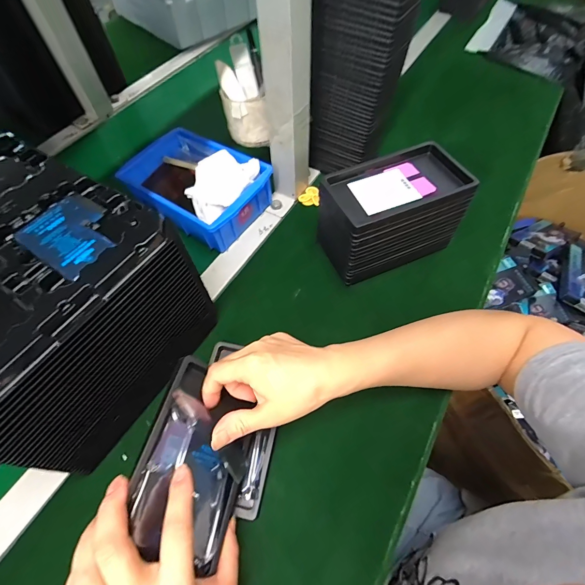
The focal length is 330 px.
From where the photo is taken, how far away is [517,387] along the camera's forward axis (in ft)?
0.970

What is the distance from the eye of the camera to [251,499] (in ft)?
1.032

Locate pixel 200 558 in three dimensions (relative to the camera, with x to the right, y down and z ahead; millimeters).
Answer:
(-72, 207, 259)

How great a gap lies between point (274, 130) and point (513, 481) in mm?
584

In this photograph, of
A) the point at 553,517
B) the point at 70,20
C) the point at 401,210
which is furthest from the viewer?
the point at 70,20

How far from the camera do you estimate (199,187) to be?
48.4 cm

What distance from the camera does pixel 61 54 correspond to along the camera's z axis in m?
0.581

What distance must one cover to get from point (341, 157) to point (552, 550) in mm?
496

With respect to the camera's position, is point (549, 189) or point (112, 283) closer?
point (112, 283)

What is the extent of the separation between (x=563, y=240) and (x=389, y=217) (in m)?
0.652

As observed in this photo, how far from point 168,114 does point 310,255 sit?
0.612 meters

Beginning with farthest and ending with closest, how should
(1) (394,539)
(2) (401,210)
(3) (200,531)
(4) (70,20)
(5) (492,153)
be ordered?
1. (5) (492,153)
2. (4) (70,20)
3. (2) (401,210)
4. (1) (394,539)
5. (3) (200,531)

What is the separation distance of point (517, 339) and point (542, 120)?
0.598 metres

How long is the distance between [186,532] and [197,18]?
40.79 inches

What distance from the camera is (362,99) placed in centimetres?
44.1

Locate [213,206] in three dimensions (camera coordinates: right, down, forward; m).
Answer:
(-0.108, -0.118, 0.454)

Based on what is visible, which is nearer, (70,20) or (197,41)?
(70,20)

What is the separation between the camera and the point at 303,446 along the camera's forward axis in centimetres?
33.7

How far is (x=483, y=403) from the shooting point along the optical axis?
459 millimetres

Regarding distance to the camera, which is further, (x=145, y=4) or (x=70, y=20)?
(x=145, y=4)

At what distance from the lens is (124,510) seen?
23.2 centimetres

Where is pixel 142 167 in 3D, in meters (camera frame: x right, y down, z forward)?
(-0.230, -0.192, 0.507)

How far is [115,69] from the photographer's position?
704 millimetres
